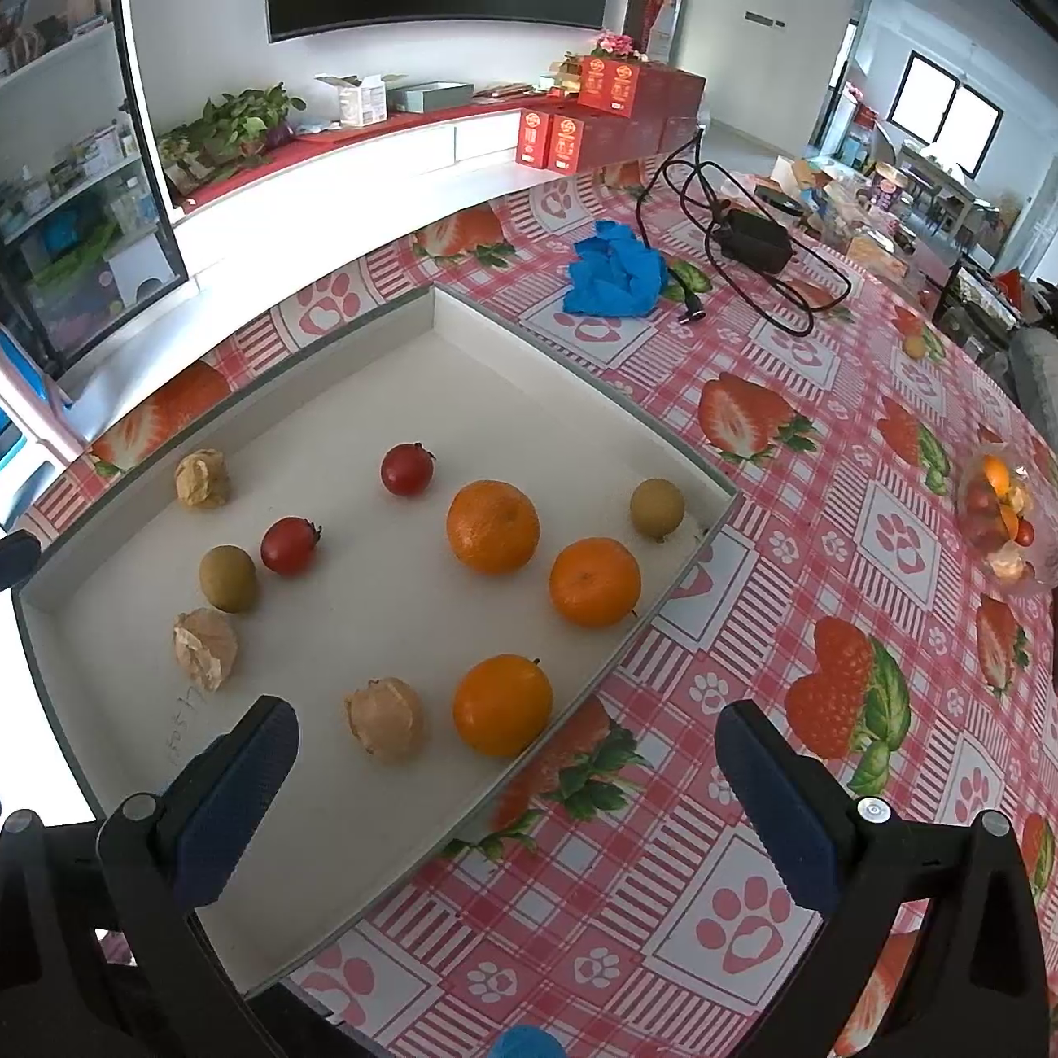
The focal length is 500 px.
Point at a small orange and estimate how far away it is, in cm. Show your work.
Pixel: (491, 516)
Endpoints: (446, 527), (539, 527)
Apparent size = 539 - 446 = 93 px
True size ≈ 3.6 cm
Distance = focal length * true size / apparent size = 500 * 3.6 / 93 = 19.4 cm
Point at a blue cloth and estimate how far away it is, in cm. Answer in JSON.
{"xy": [618, 277], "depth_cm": 32.2}
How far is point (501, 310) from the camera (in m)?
0.306
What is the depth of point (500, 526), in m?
0.190
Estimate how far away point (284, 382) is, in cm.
22.9
